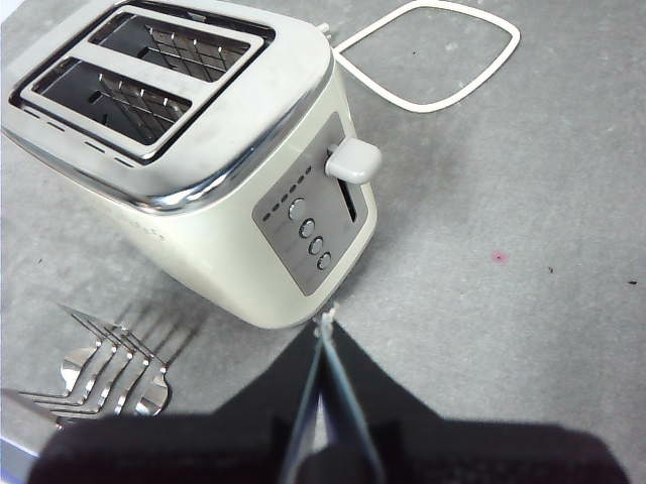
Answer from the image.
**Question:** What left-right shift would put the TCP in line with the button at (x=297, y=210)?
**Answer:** 2.0 cm to the left.

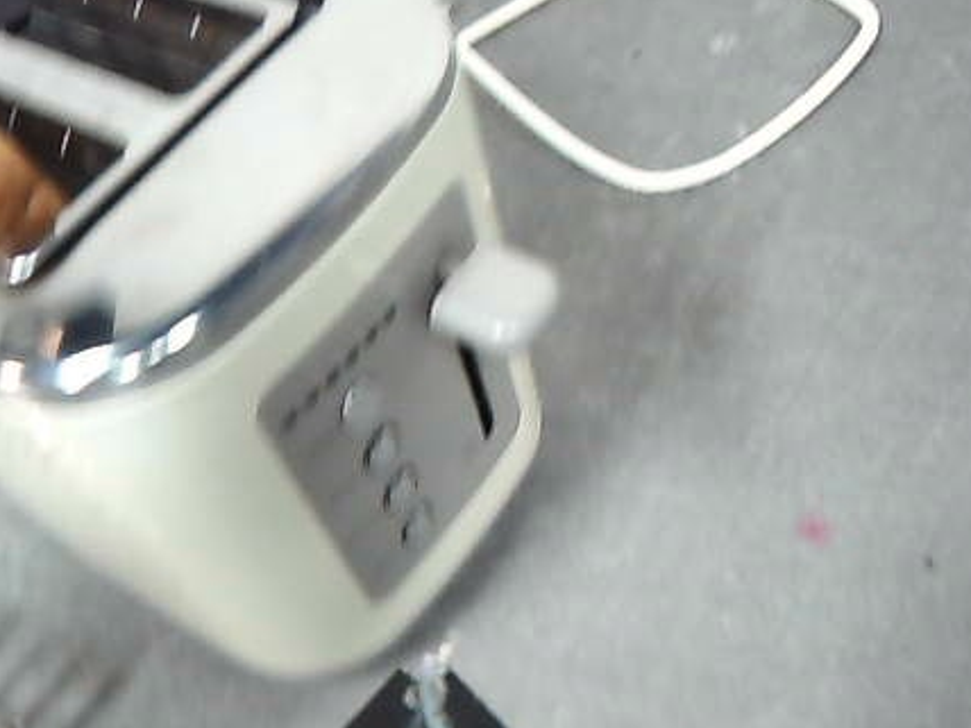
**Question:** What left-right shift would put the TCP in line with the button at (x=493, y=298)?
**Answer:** 1.3 cm to the right.

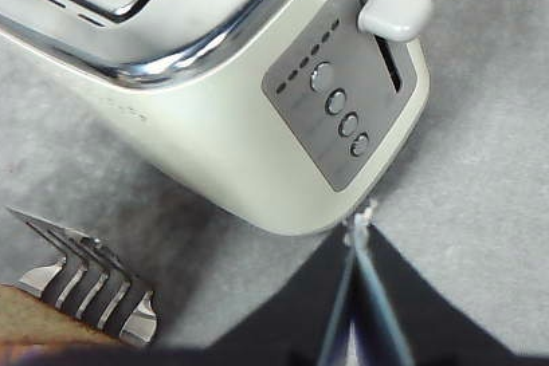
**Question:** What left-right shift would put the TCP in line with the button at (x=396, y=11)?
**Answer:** 1.4 cm to the right.

